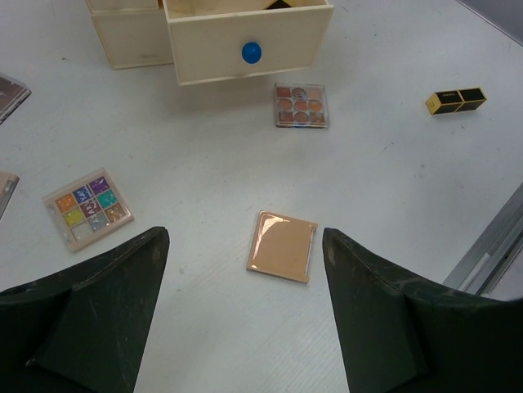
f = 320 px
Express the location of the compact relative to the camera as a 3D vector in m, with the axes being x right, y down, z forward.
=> (0.030, 0.051, 0.351)
